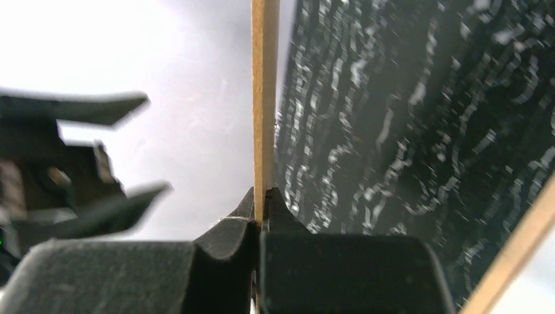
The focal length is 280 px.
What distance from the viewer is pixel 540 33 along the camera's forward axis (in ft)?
0.799

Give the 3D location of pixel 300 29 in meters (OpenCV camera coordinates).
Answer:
(0.047, -0.281, 0.606)

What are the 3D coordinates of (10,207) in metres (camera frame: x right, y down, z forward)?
(-0.223, 0.039, 0.234)

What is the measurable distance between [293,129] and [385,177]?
284mm

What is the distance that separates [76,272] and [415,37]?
0.412 m

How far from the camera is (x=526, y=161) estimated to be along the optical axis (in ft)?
0.831

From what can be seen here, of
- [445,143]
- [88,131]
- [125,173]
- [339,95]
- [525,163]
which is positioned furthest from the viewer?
[125,173]

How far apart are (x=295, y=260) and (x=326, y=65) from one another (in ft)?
1.754

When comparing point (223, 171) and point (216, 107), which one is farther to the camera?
point (223, 171)

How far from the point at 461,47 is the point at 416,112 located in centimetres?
8.4

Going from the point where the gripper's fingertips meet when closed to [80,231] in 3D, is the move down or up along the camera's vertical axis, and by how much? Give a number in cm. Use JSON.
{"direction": "down", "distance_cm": 4.3}

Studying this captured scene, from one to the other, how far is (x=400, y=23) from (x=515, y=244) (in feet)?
0.950

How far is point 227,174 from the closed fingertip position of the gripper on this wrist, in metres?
0.608

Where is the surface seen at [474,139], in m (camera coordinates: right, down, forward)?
(0.205, -0.021, 0.293)

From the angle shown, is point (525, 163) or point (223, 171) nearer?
point (525, 163)

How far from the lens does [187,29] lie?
57.5 cm

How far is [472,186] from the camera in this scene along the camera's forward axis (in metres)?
0.296

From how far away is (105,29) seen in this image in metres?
0.522

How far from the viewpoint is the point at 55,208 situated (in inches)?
10.34

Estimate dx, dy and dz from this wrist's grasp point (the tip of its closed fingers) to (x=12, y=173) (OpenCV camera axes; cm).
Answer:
(-22.1, -0.6, 9.3)

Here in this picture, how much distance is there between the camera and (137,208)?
10.55 inches

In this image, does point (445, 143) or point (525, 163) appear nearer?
point (525, 163)

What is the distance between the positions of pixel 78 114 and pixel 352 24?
0.406 m

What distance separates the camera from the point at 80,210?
0.872 feet

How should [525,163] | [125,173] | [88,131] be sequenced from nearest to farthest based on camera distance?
[525,163], [88,131], [125,173]

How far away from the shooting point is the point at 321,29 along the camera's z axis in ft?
1.760

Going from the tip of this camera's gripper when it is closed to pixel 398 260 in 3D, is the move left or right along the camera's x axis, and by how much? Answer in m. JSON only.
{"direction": "right", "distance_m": 0.021}
